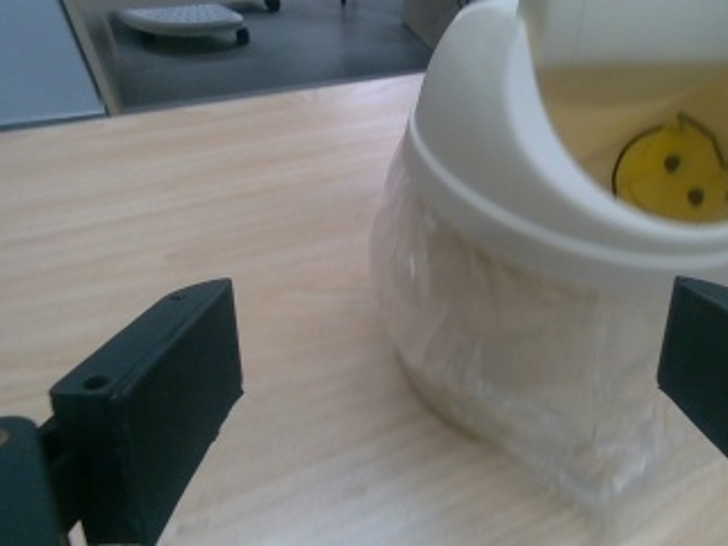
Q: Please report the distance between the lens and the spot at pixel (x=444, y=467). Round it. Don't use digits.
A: twenty-three centimetres
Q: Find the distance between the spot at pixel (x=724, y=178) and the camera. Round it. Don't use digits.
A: nineteen centimetres
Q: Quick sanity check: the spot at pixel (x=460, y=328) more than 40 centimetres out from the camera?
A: no
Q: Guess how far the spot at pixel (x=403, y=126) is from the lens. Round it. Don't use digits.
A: forty-three centimetres
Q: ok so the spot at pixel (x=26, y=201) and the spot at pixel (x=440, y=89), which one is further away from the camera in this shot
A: the spot at pixel (x=26, y=201)
